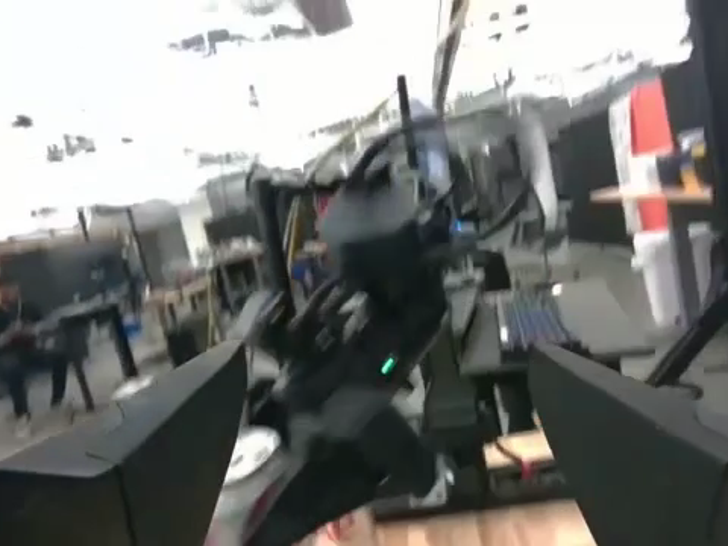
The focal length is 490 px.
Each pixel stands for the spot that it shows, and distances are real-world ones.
[request] Between pixel x=486, y=389 and pixel x=65, y=220, what's the distance? Roughly is fine.
[reply] Roughly 4.5m
[request] Is the camera more than 2.8m away from pixel x=514, y=304? Reply YES or NO.
[reply] NO
[request] From the camera, how far is pixel x=684, y=235? Roughly is fine.
[reply] Roughly 3.1m
[request] Who is nearer to the camera, pixel x=486, y=389 or pixel x=65, y=220?
[reply] Pixel x=486, y=389
